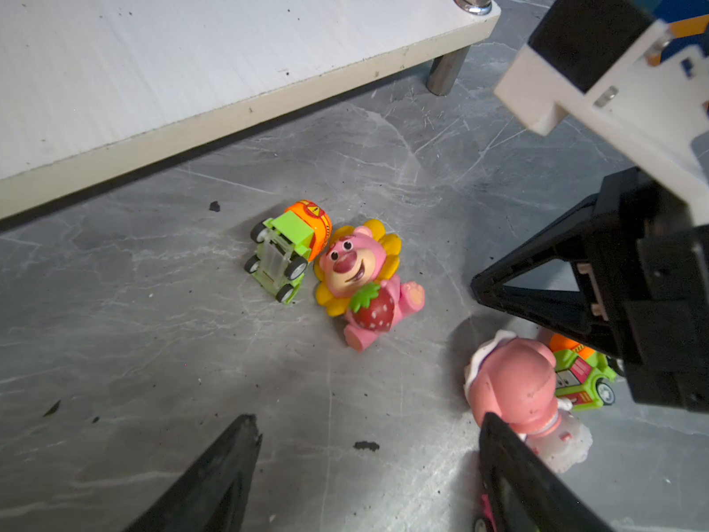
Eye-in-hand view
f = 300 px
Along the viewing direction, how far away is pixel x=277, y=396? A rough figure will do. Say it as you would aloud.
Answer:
sixteen centimetres
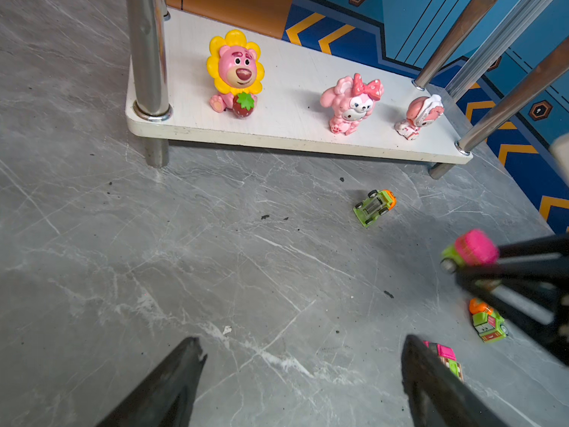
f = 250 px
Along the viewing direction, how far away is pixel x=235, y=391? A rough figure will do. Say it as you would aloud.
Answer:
twenty-one centimetres
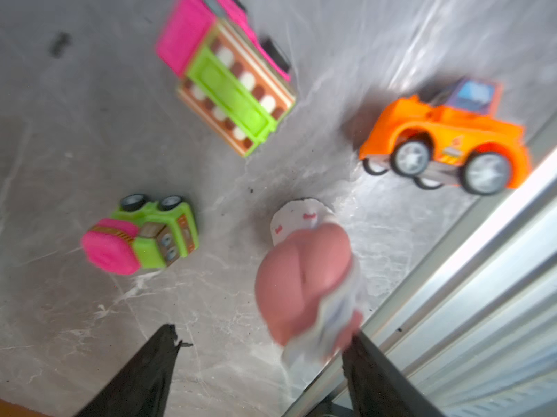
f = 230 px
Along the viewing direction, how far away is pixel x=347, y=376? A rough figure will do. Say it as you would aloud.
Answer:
ten centimetres
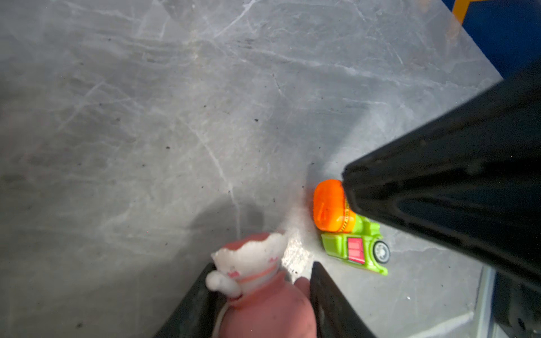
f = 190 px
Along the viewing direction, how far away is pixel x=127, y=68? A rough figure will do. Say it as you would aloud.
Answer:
eleven centimetres
